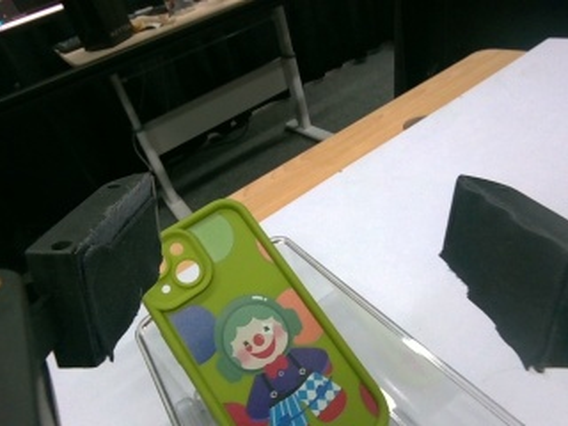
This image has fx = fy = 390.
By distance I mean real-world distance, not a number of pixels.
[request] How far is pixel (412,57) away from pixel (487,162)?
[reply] 1214 millimetres
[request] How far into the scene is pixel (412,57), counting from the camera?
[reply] 1422 millimetres
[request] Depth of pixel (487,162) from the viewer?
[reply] 364 millimetres
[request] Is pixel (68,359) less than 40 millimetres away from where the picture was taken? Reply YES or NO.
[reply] NO
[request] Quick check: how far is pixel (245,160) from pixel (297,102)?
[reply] 372 millimetres
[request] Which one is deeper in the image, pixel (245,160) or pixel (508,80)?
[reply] Pixel (245,160)
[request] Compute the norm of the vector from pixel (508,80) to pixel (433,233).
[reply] 298 millimetres
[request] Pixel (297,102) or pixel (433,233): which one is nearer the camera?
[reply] Pixel (433,233)
